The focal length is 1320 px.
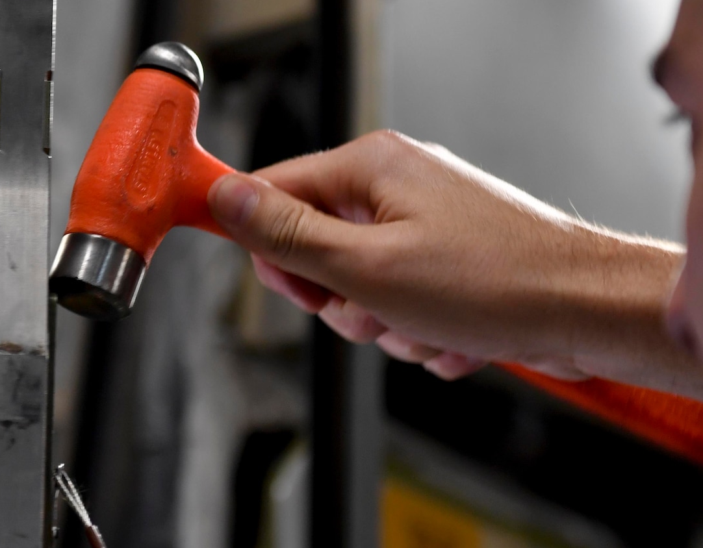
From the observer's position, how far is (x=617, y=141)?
7.11 feet

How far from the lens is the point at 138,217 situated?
2.32 ft

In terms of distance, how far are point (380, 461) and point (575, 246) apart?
683 millimetres

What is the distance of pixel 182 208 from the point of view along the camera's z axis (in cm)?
76

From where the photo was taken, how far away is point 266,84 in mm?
1722

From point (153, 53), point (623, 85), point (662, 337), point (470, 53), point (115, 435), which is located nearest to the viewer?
point (153, 53)

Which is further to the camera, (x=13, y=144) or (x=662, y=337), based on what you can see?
(x=662, y=337)

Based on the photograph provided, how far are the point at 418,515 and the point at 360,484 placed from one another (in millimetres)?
408

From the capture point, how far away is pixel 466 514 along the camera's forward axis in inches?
80.9

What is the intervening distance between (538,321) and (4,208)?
1.23 ft

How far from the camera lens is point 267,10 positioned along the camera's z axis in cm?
170

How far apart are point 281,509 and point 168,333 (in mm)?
255

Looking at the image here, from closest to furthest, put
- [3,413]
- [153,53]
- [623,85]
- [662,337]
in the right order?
[3,413]
[153,53]
[662,337]
[623,85]

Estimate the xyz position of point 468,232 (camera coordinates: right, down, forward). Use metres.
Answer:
(0.07, -0.03, 0.82)

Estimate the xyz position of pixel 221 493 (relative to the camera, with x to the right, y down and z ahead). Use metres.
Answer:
(-0.15, 0.26, 1.53)

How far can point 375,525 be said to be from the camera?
1.46m

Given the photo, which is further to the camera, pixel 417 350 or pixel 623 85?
pixel 623 85

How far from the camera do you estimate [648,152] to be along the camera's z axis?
2242 mm

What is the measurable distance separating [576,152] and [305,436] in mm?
741

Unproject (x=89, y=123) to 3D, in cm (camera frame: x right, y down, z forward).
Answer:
(-31, -18, 160)

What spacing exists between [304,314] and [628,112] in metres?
0.90

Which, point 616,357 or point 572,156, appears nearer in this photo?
point 616,357

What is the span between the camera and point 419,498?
1.88 m
